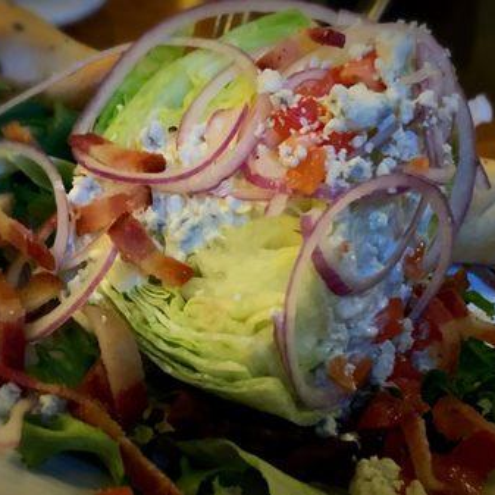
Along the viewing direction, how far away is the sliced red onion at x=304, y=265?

35.5 cm.

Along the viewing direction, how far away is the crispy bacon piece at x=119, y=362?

35.3 cm.

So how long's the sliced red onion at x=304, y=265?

6.5 cm.

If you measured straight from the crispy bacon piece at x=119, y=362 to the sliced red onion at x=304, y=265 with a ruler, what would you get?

5.7 cm.

